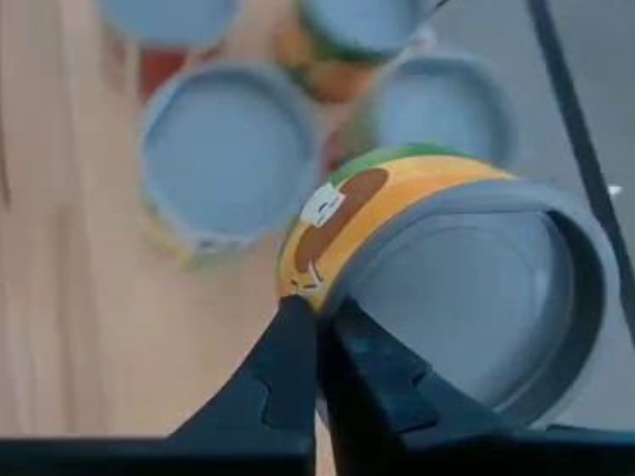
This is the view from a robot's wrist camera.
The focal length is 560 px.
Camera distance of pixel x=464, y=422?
6.3cm.

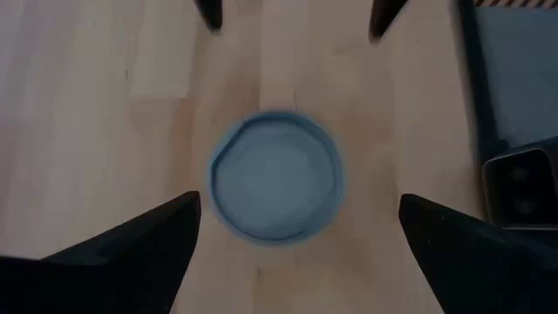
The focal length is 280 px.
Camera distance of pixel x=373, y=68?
20.8cm.

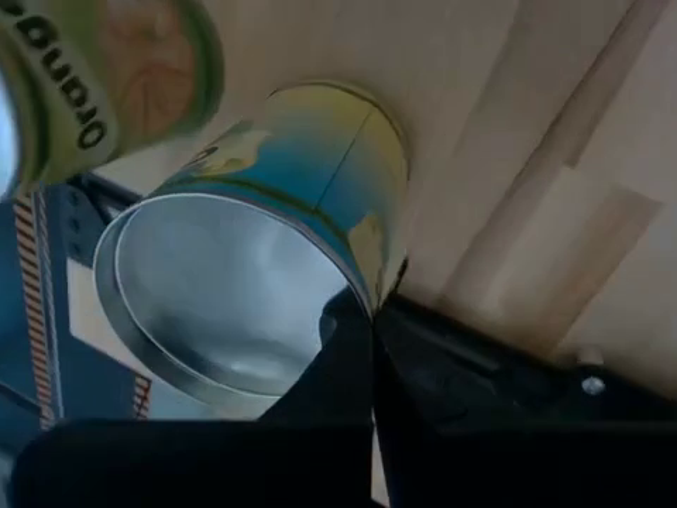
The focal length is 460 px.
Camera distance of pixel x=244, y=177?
11.3cm.

